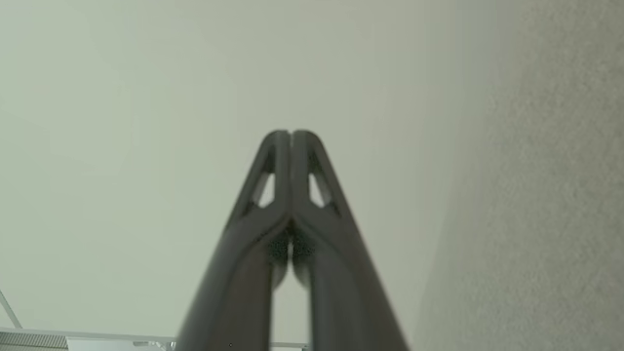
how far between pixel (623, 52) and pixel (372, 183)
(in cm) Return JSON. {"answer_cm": 66.1}
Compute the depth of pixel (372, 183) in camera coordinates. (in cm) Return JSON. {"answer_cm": 86.7}
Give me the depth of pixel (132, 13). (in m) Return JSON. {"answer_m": 0.664}
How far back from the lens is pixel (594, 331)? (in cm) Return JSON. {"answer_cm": 24.1}
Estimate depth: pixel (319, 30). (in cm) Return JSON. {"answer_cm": 68.2}
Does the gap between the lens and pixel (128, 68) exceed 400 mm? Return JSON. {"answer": true}
